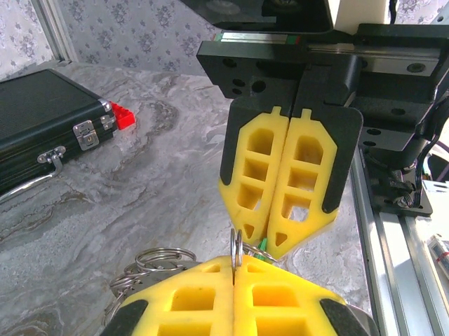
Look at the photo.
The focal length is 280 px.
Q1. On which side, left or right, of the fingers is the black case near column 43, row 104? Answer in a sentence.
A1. For the black case, it's left.

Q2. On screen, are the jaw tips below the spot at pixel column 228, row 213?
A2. Yes.

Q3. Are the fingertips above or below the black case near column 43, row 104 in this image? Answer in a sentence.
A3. The fingertips appear below the black case near column 43, row 104 in the image.

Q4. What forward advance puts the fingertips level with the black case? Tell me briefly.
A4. About 0.319 m, forward only.

